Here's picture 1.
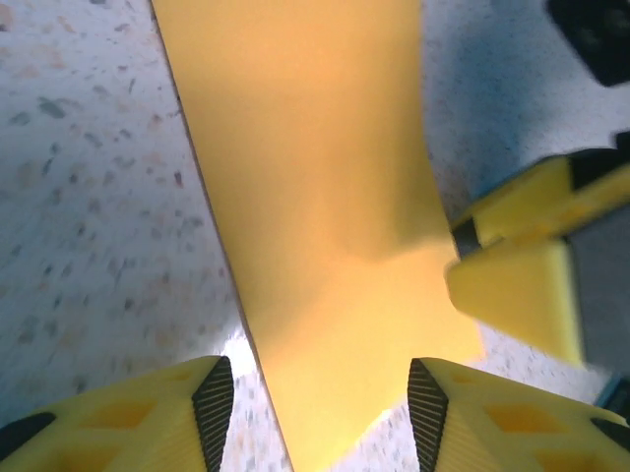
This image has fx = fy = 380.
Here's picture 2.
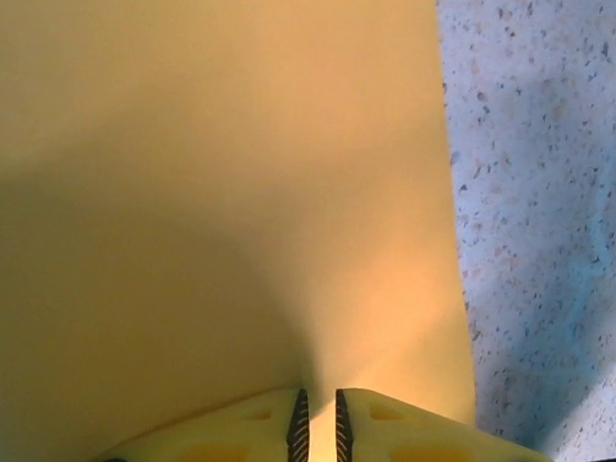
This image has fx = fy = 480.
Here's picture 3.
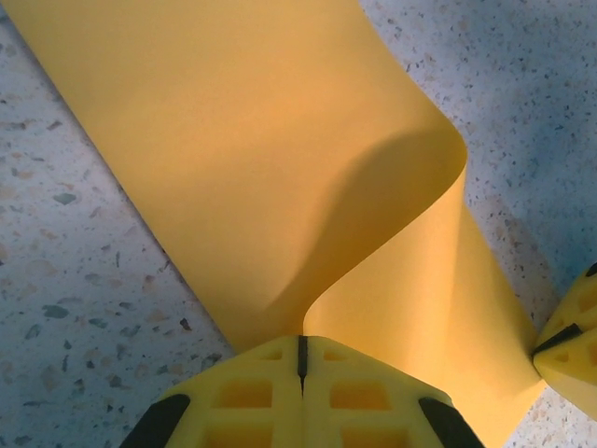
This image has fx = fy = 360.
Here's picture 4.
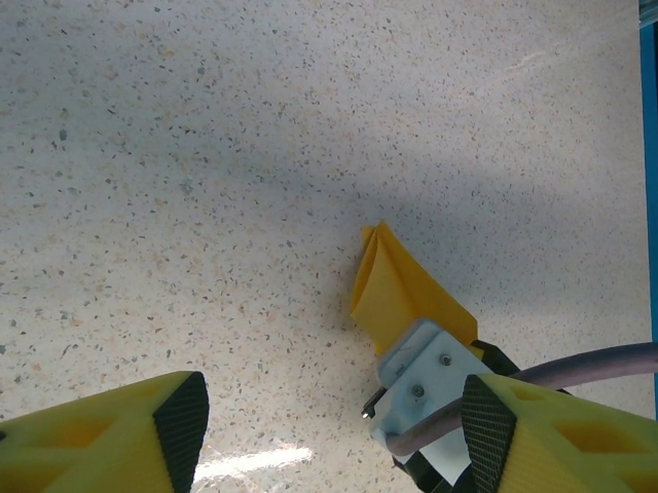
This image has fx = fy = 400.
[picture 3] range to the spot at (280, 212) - 4.0 inches
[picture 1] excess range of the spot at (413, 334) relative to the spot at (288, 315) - 1.5 inches
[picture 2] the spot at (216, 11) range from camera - 2.6 inches
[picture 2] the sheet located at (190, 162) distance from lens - 2.8 inches
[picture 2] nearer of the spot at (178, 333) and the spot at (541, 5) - the spot at (178, 333)
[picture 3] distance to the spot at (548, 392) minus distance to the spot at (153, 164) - 1.9 inches
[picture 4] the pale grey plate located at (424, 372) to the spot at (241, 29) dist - 9.2 inches
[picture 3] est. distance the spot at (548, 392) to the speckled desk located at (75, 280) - 6.6 inches
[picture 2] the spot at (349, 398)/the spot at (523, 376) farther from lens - the spot at (523, 376)
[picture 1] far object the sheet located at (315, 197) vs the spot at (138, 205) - the sheet located at (315, 197)
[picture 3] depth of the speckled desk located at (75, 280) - 3.4 inches
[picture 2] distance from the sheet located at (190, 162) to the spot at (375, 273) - 1.8 inches
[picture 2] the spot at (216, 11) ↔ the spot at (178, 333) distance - 1.9 inches
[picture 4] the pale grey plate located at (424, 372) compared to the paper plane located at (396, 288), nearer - the pale grey plate
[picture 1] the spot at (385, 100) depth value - 5.5 inches
